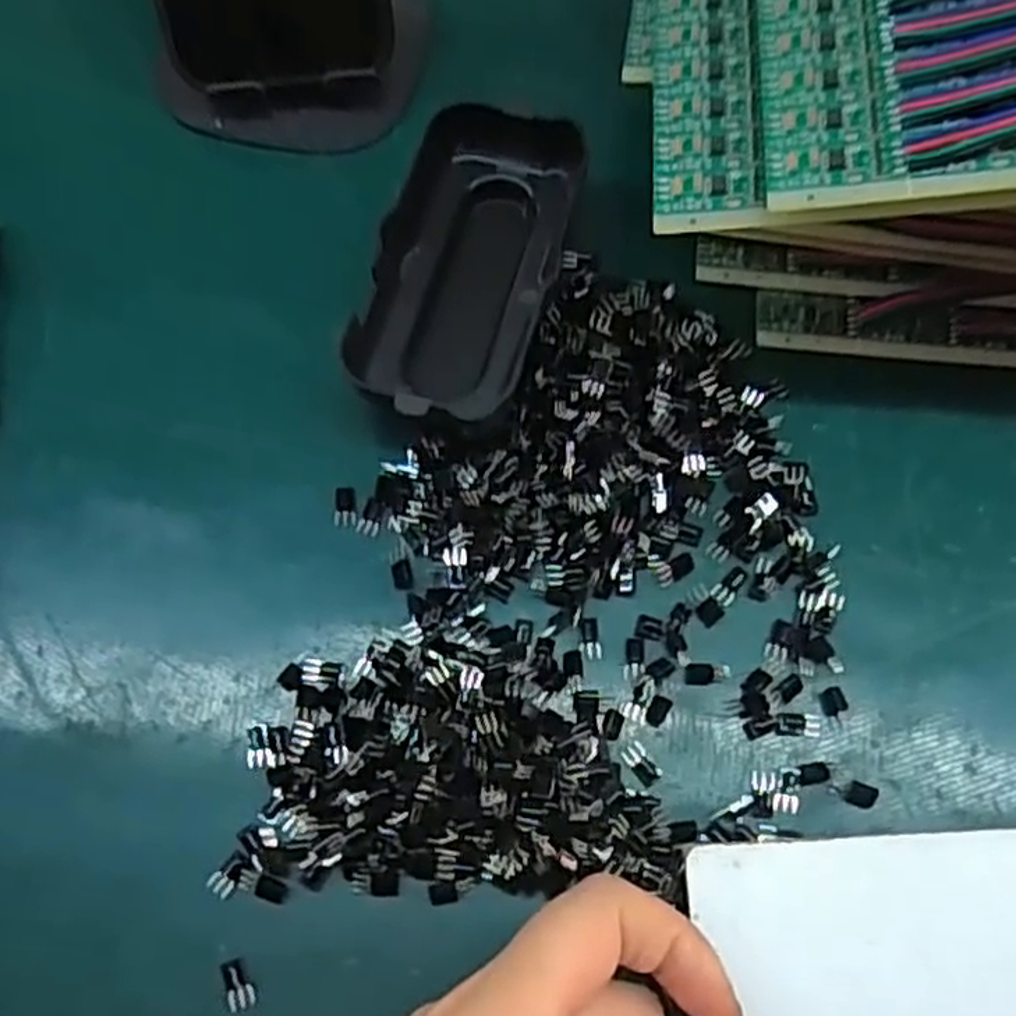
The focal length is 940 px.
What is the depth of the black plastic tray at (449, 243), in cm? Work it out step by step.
Opposite edges: (517, 114), (411, 416)
Actual size ≈ 10.0 cm
Size in the image = √((517 − 411)² + (416 − 114)²) = 320 px
Distance = focal length × actual size ÷ size in the image = 940 × 10.0 ÷ 320 = 29.4 cm
